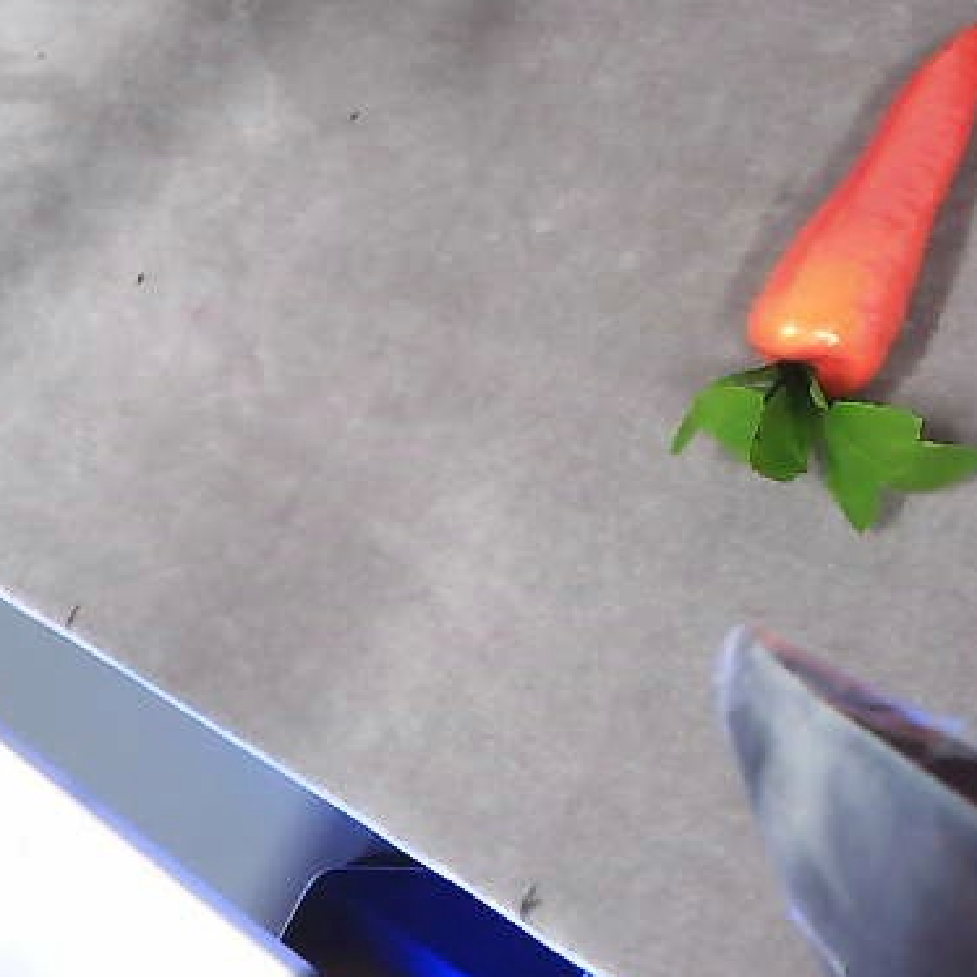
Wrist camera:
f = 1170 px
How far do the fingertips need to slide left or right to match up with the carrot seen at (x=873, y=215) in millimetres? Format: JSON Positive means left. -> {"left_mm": -169}
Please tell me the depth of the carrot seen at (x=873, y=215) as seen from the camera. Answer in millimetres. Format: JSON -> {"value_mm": 363}
